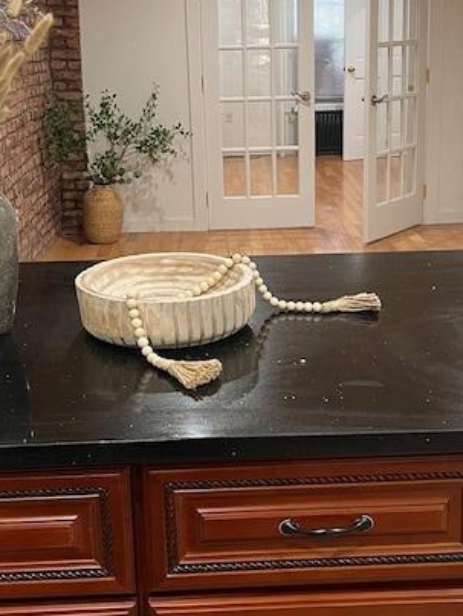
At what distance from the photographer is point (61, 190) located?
631cm

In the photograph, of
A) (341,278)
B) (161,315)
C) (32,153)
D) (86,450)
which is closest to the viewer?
(86,450)

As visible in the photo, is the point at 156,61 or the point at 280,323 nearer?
the point at 280,323

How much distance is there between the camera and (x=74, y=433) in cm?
116

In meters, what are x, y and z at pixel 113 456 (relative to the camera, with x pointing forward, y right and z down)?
(1.14, -0.14, 0.18)

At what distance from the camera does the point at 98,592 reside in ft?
3.99

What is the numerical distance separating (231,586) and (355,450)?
0.25 meters

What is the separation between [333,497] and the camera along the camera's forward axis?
120 centimetres

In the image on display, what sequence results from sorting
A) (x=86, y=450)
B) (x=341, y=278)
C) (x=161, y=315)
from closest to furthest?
(x=86, y=450), (x=161, y=315), (x=341, y=278)

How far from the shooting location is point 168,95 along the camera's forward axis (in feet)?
20.4

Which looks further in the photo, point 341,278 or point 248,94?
point 248,94

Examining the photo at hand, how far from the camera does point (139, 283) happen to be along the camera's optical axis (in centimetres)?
163

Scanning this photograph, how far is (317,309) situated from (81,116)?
16.1 ft

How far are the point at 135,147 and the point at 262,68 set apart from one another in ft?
3.20

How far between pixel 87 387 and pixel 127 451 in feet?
0.63

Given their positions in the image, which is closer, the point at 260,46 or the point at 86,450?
the point at 86,450

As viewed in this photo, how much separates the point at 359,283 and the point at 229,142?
15.4 ft

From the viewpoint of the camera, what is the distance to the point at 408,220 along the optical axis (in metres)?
6.32

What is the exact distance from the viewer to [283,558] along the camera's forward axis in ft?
3.99

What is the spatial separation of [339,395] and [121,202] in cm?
506

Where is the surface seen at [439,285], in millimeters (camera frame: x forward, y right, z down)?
(1742, 379, -42)

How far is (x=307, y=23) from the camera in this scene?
6.09 metres

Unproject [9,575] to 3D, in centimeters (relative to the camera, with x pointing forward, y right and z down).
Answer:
(120, -28, 33)
